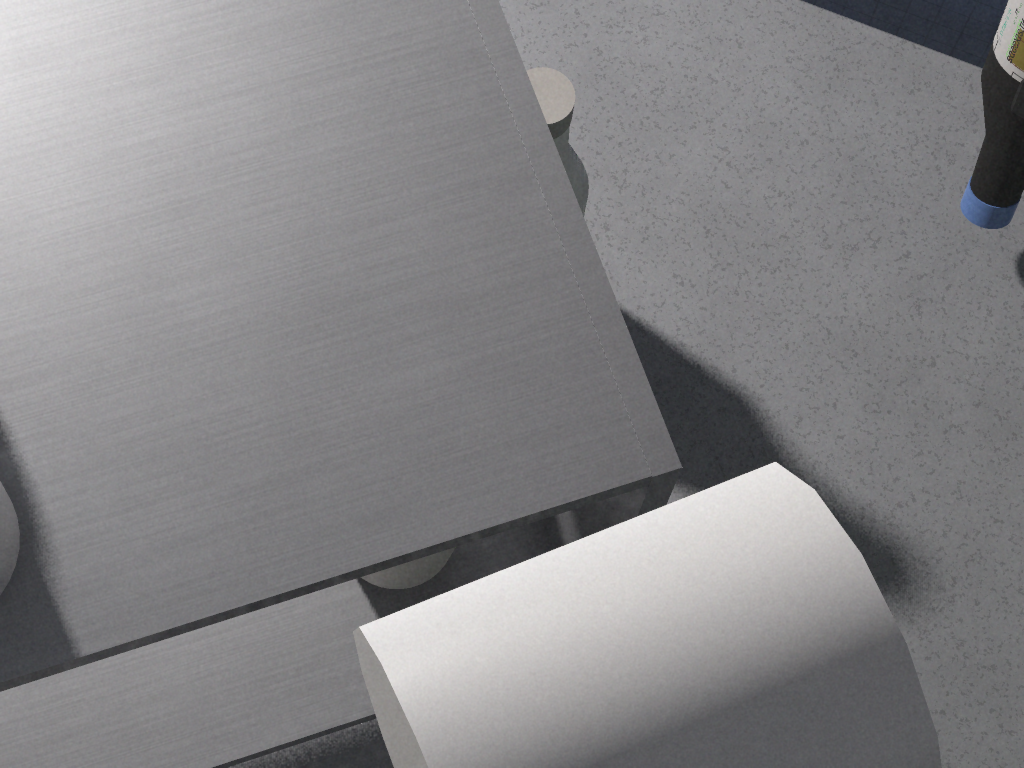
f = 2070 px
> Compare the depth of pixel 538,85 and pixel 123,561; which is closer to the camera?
Pixel 123,561.
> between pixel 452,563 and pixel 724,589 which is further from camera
Pixel 452,563.
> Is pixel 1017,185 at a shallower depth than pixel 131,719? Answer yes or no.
No.
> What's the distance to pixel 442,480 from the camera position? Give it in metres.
0.655 m.
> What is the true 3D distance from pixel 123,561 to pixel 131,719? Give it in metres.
0.224 m.
